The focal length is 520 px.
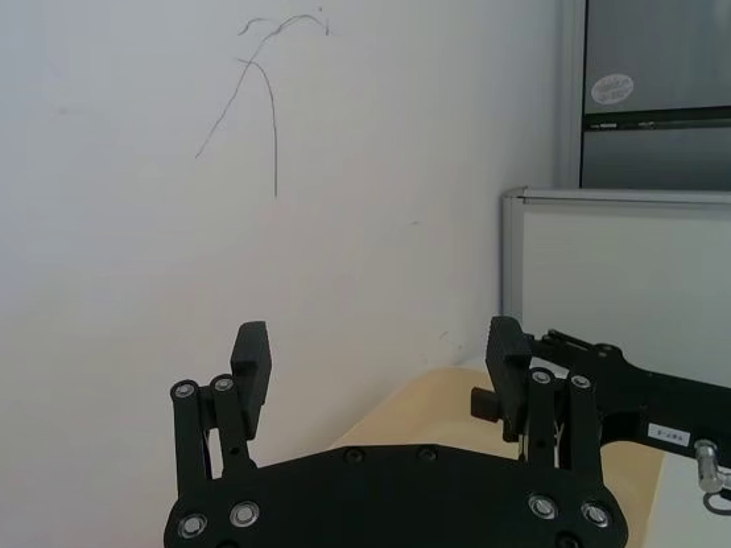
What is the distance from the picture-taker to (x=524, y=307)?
83.2 cm

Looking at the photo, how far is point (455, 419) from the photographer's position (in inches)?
25.64

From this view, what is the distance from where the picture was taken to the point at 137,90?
0.304 metres

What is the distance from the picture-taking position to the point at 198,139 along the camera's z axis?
34.4cm

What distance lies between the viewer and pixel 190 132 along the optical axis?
33.7 cm

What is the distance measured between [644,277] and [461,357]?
0.276 m

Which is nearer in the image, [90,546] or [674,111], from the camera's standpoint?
[90,546]

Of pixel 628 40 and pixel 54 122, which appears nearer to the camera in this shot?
pixel 54 122

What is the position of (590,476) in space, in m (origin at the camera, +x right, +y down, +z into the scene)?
(0.057, 0.051, 0.130)

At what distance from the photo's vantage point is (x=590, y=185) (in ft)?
3.075

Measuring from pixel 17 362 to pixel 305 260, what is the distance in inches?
8.89

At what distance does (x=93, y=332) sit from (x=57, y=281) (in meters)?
0.040

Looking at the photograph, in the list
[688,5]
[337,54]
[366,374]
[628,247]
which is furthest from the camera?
[688,5]

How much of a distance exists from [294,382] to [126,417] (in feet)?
0.528

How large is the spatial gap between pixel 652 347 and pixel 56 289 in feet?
2.431

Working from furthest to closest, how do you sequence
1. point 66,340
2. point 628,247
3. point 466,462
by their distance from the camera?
point 628,247 > point 66,340 > point 466,462

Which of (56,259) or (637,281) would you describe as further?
(637,281)

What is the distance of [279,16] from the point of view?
37.1 cm

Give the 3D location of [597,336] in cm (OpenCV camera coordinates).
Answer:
(34.8, 9.3, 78.0)

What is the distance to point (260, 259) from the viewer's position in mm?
411

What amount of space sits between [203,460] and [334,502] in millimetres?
45

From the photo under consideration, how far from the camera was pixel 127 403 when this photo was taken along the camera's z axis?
1.130ft

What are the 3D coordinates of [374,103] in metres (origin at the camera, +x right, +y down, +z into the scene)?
(0.008, -0.157, 0.476)
